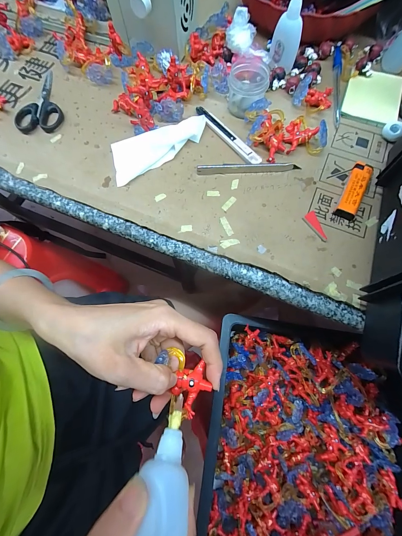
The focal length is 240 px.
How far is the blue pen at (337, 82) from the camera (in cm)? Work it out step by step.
Edge pixels: (337, 44), (337, 129)
Actual size parallel to the image plane ≈ 12.7 cm
Apparent size = 129 − 44 = 85 px
Depth = focal length × actual size / apparent size = 240 × 12.7 / 85 = 35.9 cm
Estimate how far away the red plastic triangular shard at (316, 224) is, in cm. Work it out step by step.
Edge pixels: (309, 211), (324, 241)
Actual size parallel to the image plane ≈ 4.0 cm
Apparent size = √((324 − 309)² + (241 − 211)²) = 34 px
Depth = focal length × actual size / apparent size = 240 × 4.0 / 34 = 28.2 cm
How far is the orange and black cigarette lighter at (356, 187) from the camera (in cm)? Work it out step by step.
Edge pixels: (365, 163), (343, 218)
Actual size parallel to the image plane ≈ 7.4 cm
Apparent size = √((365 − 343)² + (218 − 163)²) = 59 px
Depth = focal length × actual size / apparent size = 240 × 7.4 / 59 = 30.1 cm
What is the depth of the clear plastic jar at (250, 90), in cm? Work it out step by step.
Edge pixels: (243, 58), (243, 118)
Actual size parallel to the image plane ≈ 8.4 cm
Apparent size = 118 − 58 = 60 px
Depth = focal length × actual size / apparent size = 240 × 8.4 / 60 = 33.6 cm
